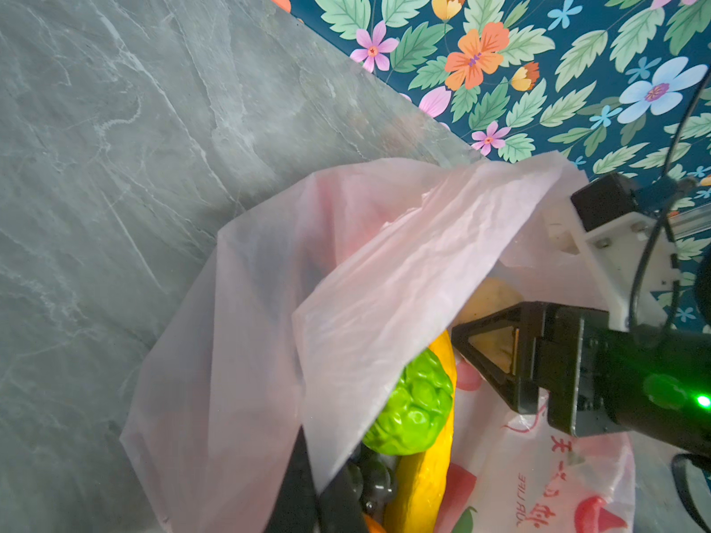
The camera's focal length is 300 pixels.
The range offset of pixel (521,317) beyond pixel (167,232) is 3 cm.
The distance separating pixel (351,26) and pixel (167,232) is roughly 36 cm.
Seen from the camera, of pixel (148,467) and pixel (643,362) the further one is pixel (643,362).
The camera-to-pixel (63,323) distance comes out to 13 cm.
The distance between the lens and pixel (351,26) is 39 cm.
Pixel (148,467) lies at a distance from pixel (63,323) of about 8 cm.
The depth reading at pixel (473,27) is 40 cm.
